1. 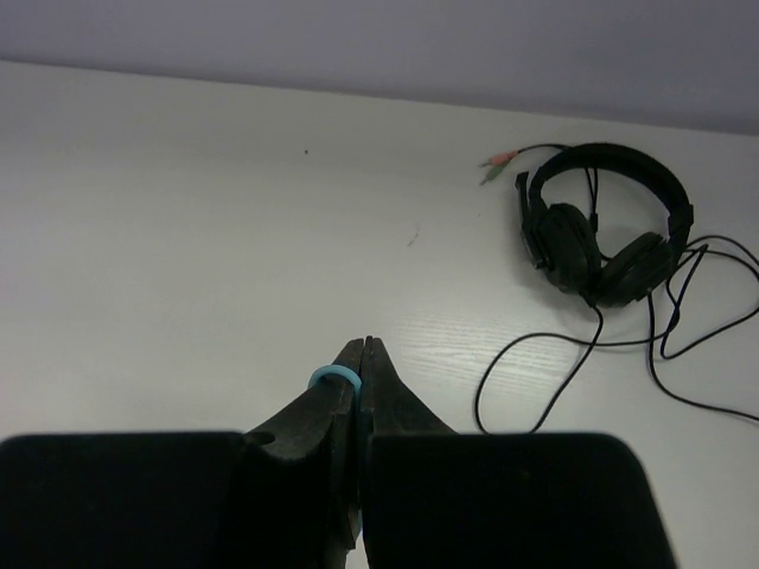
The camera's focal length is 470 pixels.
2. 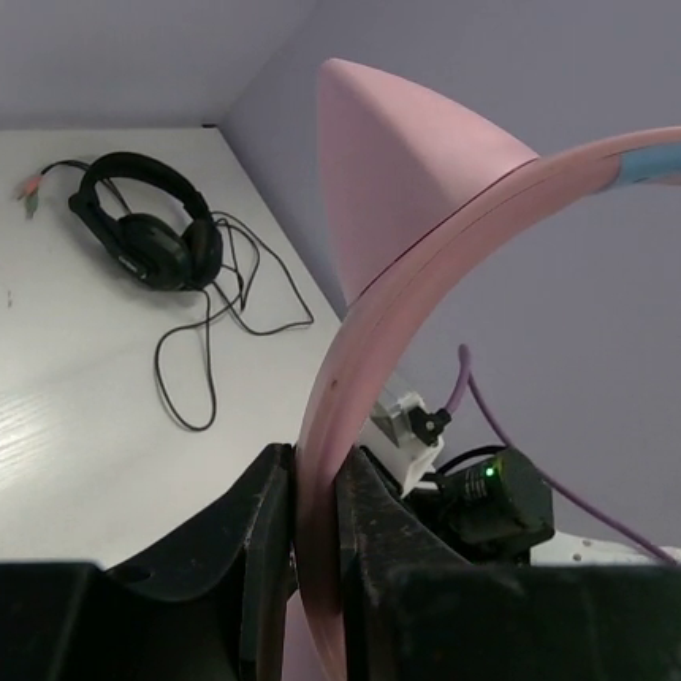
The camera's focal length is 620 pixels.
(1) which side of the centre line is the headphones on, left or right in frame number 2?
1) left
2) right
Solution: 1
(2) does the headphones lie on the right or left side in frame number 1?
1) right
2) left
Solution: 1
